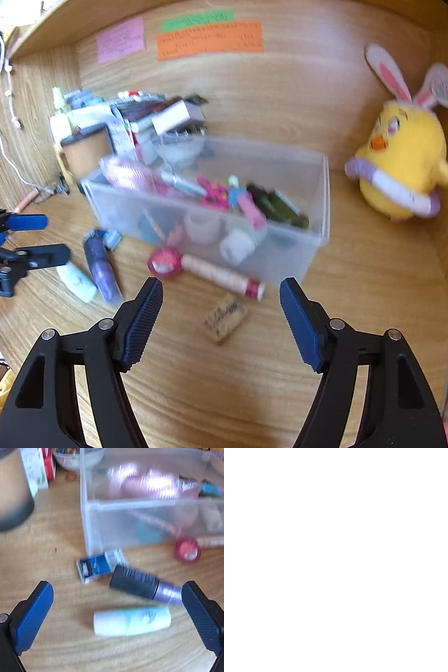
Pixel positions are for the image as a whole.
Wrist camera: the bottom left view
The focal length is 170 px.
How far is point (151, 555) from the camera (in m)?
0.20
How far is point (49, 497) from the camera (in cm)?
26.0
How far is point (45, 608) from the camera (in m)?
0.09
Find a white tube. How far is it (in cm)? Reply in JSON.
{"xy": [132, 624], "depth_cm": 13.5}
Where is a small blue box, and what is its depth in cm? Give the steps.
Position in the image: (101, 565)
Endpoints: (78, 573), (125, 557)
Size in pixels = sqrt((125 - 78)^2 + (573 - 557)^2) = 50 px
Actual size ≈ 5.4 cm
Distance from the camera = focal length * actual size / size in pixels = 170 * 5.4 / 50 = 18.4 cm
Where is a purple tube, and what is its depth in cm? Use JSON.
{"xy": [145, 586], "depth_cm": 15.0}
